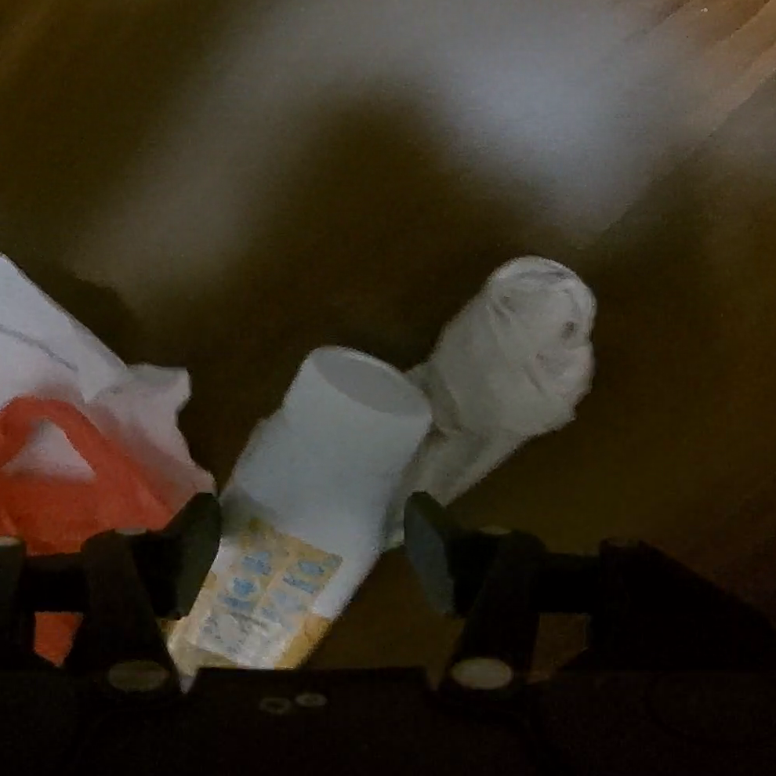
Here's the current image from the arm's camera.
<question>To grasp the crumpled white tissue wad, what opening width is needed (centimetres)? Reply in plain English.</question>
<answer>Maybe 4.3 centimeters.</answer>
<question>Say which is nearer to the lens: the crumpled white tissue wad or the orange bag. Reply in plain English.</question>
<answer>That's the crumpled white tissue wad.</answer>
